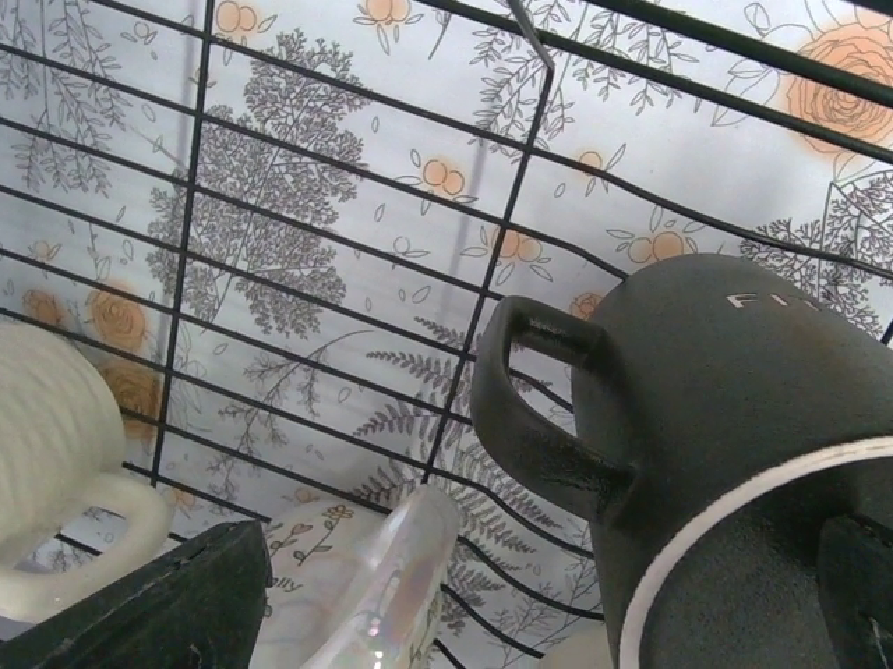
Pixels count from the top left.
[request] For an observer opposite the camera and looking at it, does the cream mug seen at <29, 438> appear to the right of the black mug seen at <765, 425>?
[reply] yes
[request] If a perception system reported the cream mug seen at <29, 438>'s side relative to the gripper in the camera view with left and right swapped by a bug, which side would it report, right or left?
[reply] right
